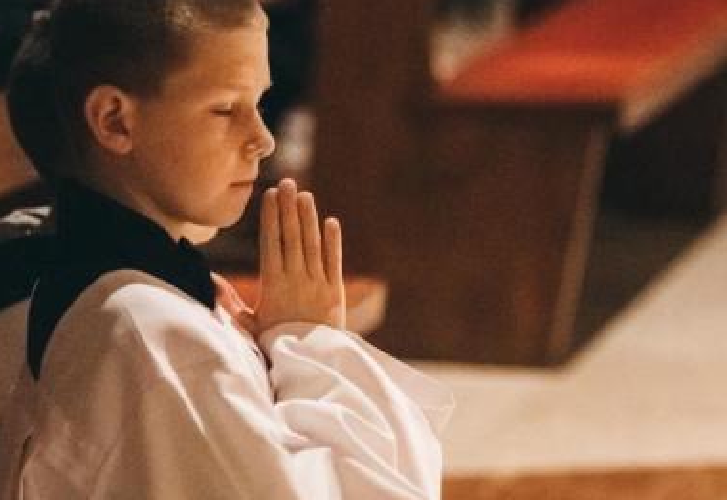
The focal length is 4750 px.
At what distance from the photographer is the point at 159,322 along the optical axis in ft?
14.1

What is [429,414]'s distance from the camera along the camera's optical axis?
483cm

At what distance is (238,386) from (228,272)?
5.63 m

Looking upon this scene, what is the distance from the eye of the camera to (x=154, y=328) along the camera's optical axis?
169 inches

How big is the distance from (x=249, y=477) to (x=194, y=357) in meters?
0.13

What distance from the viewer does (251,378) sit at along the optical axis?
4.33 m

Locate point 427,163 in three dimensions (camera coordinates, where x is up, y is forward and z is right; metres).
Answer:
(0.17, 9.49, 0.13)

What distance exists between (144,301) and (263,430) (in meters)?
0.18

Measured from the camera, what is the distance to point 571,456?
27.8ft

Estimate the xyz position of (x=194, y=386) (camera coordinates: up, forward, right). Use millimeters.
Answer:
(-122, 4270, -152)

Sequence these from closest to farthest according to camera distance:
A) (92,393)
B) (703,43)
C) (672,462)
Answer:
1. (92,393)
2. (672,462)
3. (703,43)

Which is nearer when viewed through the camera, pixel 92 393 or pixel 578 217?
pixel 92 393

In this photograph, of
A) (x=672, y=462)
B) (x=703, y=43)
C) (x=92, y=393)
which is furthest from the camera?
(x=703, y=43)

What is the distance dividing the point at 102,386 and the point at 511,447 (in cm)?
431

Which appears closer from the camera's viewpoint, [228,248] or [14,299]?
[14,299]

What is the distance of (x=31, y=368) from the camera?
4520mm

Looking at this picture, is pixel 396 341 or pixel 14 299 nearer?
pixel 14 299

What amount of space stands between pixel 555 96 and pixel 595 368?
1.87ft

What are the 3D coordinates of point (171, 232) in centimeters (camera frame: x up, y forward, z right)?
(2, 461, -19)

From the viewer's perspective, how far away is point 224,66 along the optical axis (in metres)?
4.48

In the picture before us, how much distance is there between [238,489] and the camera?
424 centimetres

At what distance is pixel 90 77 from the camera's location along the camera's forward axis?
14.7ft

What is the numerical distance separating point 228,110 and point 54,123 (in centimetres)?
19
